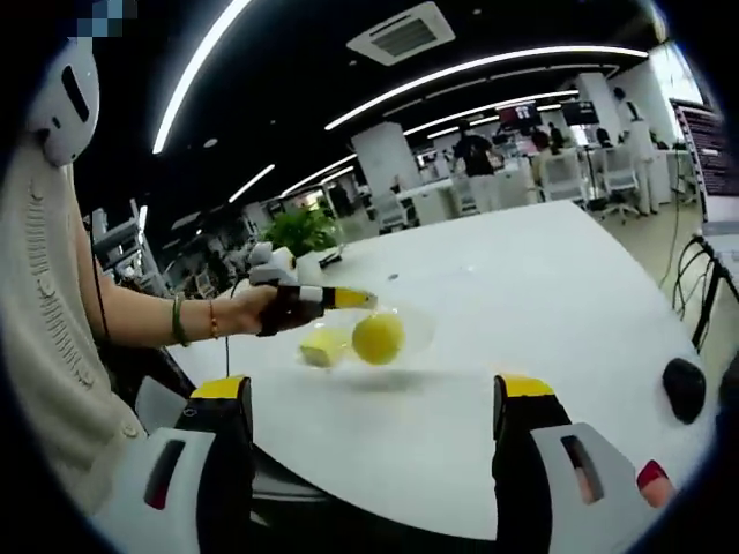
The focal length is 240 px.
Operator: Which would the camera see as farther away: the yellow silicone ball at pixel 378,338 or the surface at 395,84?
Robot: The surface at 395,84 is the farther one.
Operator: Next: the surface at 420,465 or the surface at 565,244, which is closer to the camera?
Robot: The surface at 420,465 is nearer the lens.
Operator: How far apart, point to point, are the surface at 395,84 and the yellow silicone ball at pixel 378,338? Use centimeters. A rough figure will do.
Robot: It comes to 438 cm.
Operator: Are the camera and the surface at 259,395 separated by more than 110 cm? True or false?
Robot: False.
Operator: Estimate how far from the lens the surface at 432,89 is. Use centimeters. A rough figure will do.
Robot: Around 410 cm.
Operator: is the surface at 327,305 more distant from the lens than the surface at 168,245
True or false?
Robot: False.
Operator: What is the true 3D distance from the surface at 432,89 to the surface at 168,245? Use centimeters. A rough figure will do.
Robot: Approximately 708 cm.
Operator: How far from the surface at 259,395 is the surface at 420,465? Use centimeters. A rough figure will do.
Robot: 37 cm or so.
